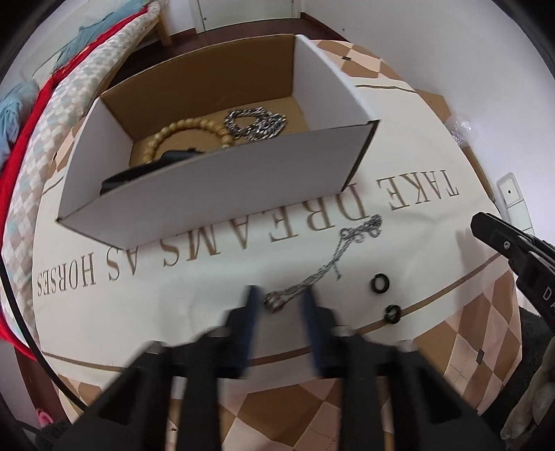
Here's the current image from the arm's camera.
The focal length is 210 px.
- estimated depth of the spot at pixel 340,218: 14.2 centimeters
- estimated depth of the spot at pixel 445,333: 11.6 centimeters
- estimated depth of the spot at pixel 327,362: 6.8 centimeters
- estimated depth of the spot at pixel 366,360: 6.2 centimeters
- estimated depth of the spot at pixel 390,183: 15.0 centimeters
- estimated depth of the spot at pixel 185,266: 13.4 centimeters
